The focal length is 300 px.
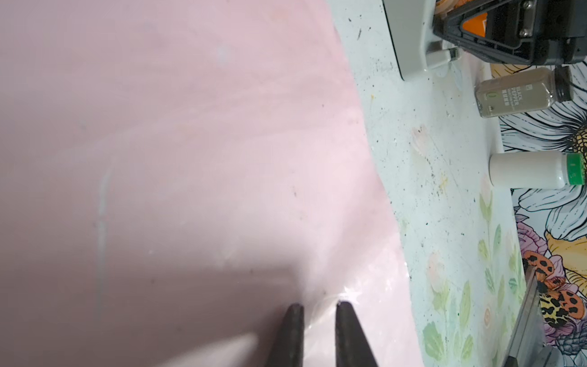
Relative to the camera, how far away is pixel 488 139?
1.454ft

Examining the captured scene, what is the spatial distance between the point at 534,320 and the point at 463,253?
0.362 meters

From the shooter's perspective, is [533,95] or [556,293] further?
[556,293]

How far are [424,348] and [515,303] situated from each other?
12.47 inches

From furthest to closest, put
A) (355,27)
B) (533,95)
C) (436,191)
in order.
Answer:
(533,95) → (436,191) → (355,27)

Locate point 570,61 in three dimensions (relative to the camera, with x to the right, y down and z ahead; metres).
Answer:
(0.224, -0.091, 0.217)

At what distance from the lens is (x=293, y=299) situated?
139 millimetres

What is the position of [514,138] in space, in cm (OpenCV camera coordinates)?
(42.1, -8.0, 53.9)

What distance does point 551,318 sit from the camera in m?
0.603

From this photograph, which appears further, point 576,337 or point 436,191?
point 576,337

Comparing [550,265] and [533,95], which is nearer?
[533,95]

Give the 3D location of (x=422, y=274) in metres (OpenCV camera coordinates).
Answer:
(0.127, 0.082, 0.298)

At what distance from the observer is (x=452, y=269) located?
1.123 ft

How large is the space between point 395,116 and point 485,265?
0.907 ft

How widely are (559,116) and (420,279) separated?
0.429 m

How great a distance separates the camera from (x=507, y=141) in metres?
0.548

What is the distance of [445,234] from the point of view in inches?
13.08

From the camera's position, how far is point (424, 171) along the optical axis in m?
0.305

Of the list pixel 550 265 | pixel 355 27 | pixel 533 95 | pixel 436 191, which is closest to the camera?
pixel 355 27

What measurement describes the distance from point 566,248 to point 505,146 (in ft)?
0.681

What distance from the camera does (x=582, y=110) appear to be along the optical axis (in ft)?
1.488

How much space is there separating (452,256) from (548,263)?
0.396m

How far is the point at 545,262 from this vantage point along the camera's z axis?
0.575 m
